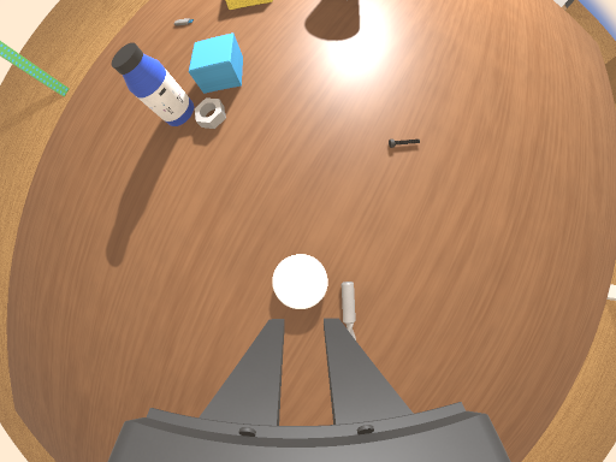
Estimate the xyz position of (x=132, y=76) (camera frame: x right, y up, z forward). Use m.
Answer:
(-0.164, 0.145, 0.172)

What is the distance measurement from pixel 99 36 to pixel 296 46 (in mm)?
2050

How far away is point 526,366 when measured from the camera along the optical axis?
0.232 m

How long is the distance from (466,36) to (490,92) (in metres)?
0.113

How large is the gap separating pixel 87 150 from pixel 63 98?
1690mm

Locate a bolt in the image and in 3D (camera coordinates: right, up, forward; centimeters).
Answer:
[402,142], at (10.2, 9.6, 25.5)

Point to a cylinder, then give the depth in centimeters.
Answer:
(300,282), 23.4 centimeters

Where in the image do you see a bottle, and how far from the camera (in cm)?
(153, 84), 19.3 cm

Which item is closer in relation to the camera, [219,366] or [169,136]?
[219,366]

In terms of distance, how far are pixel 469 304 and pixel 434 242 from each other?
0.285 ft

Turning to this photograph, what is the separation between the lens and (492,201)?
25.2cm

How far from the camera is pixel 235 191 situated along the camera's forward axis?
265 millimetres

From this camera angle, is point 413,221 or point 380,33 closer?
point 413,221

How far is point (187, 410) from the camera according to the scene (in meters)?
0.247

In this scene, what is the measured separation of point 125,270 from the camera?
10.39 inches

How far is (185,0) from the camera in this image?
0.299 meters

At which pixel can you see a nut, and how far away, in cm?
[208,107], 26.7 cm

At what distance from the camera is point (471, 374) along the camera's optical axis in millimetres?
237

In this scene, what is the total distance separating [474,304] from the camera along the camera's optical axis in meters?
0.245

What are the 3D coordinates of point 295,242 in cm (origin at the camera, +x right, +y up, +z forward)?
(-1.3, -1.1, 25.8)

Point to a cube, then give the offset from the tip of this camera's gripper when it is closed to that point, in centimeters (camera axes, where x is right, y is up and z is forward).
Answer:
[217, 64], offset (-9.6, 22.4, 10.8)
